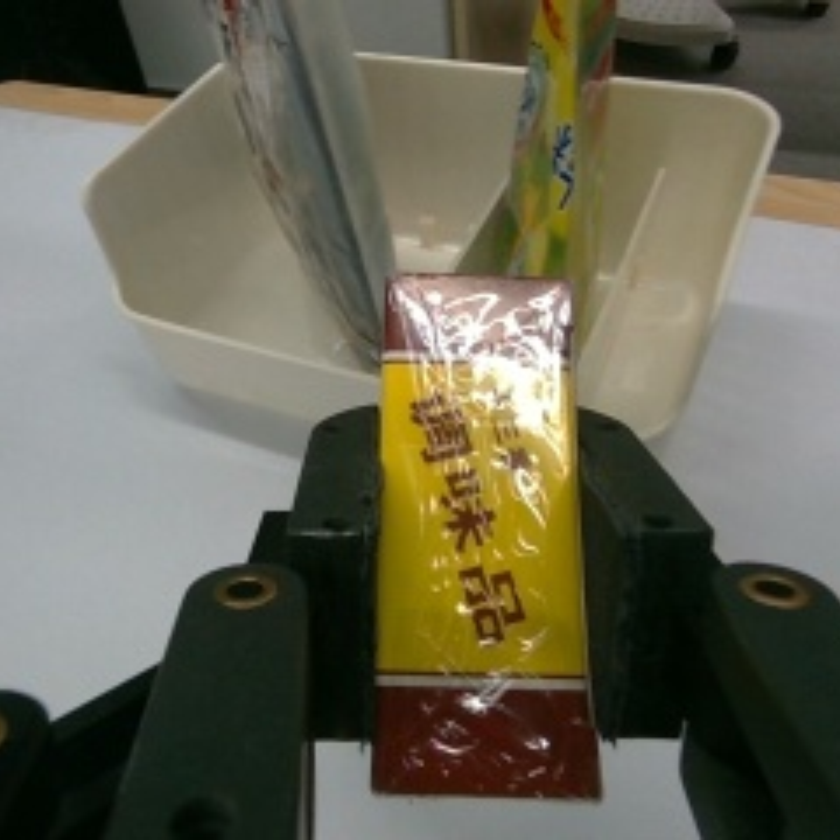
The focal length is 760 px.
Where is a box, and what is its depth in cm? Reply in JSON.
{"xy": [222, 306], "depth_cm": 36.1}
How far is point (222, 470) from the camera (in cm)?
30.4
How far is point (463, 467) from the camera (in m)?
0.091
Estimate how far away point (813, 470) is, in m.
0.273
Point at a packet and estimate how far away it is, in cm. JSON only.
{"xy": [484, 733], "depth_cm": 8.3}
